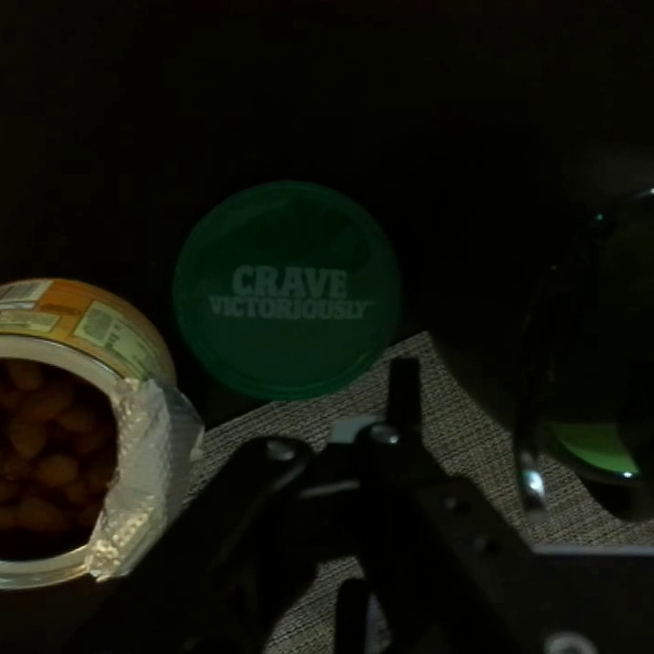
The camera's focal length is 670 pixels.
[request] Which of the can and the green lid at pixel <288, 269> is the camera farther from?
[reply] The green lid
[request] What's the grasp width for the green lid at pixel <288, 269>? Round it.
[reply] 8 centimeters
